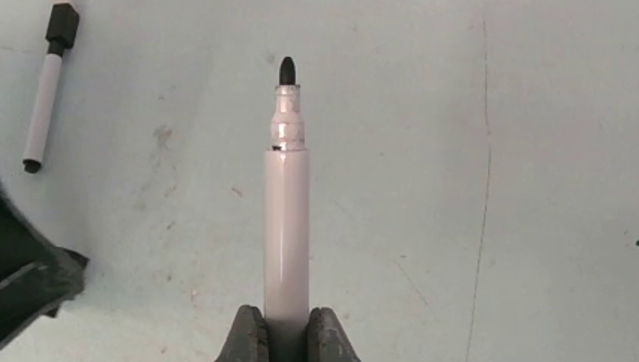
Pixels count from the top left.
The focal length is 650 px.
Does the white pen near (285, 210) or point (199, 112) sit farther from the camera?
Point (199, 112) lies farther out.
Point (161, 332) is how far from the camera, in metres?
Roughly 0.296m from the viewpoint.
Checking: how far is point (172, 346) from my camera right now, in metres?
0.293m or so.
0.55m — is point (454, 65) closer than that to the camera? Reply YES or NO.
YES.
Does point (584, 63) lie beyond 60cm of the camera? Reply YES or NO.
NO.
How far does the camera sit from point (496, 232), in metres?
It's roughly 0.287m from the lens.
